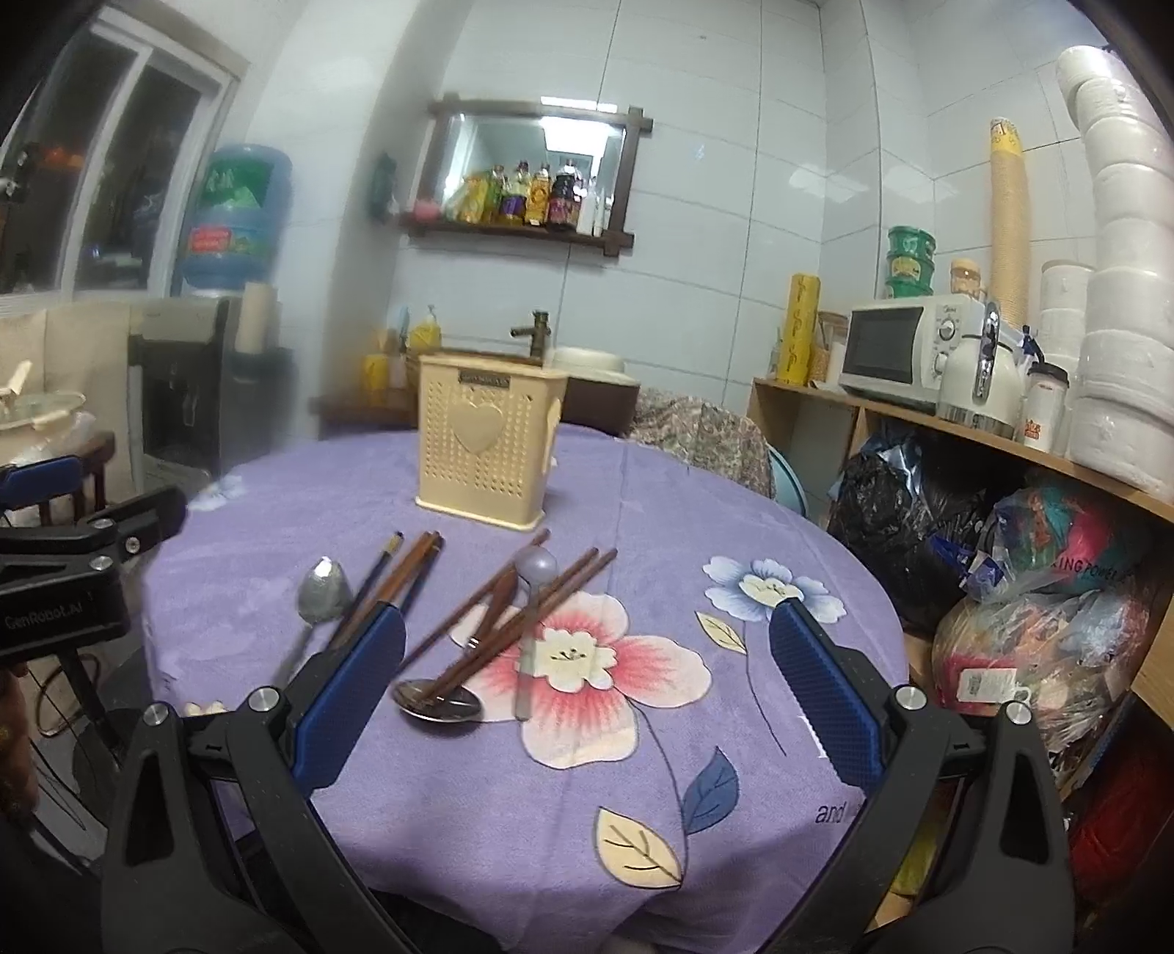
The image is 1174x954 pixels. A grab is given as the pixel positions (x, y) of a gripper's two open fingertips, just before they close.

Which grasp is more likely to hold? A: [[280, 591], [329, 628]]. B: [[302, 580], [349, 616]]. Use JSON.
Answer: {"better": "B", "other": "slips"}

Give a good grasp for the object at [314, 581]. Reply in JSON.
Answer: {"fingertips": [[299, 581], [351, 614]]}

